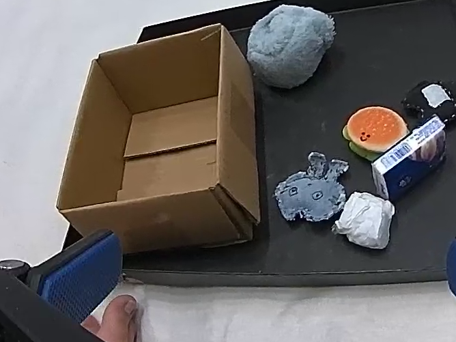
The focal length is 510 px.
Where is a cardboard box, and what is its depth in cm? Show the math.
Location: (160, 166)
Edge pixels: (70, 145), (254, 134)
Apparent span = sqrt((254 - 70)^2 + (145 - 134)^2) = 184 px
True span: about 17.0 cm
Distance from the camera = focal length * true span / apparent span = 510 * 17.0 / 184 = 47.1 cm
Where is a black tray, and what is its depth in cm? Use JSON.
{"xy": [399, 27], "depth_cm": 54.9}
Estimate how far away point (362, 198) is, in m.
0.399
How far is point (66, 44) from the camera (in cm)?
73.7
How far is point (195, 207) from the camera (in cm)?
37.3
